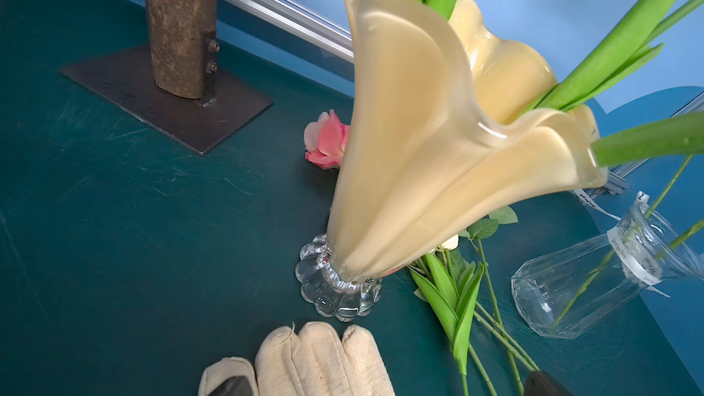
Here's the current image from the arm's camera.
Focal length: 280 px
- To spot the metal base plate near (117, 76) near the end of an edge-to-edge sweep of the photo, should the sweep begin at the left or right edge?
= right
- If you read the photo like a line of Hebrew text, does the metal base plate near (117, 76) come before or after the middle?
= after
